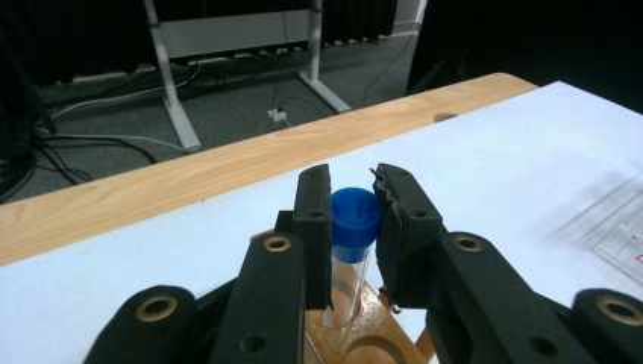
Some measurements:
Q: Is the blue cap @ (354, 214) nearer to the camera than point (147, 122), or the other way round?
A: the blue cap @ (354, 214)
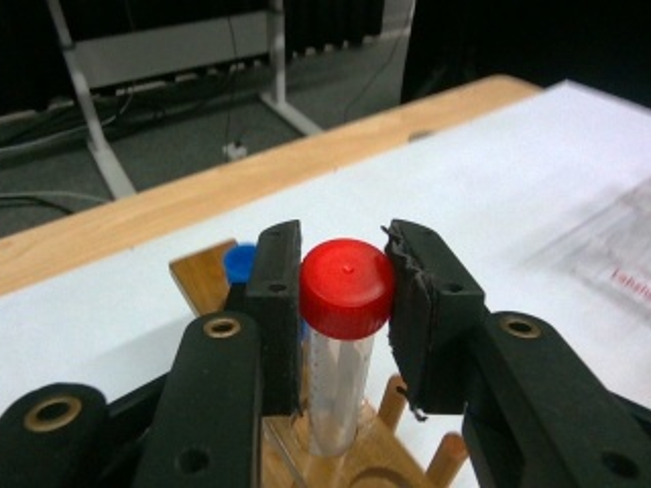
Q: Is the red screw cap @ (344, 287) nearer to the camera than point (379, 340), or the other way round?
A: the red screw cap @ (344, 287)
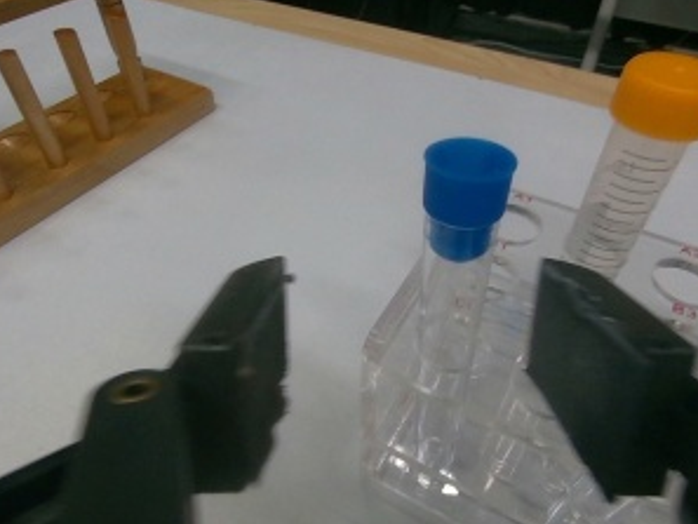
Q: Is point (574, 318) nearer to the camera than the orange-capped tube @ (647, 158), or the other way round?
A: point (574, 318)
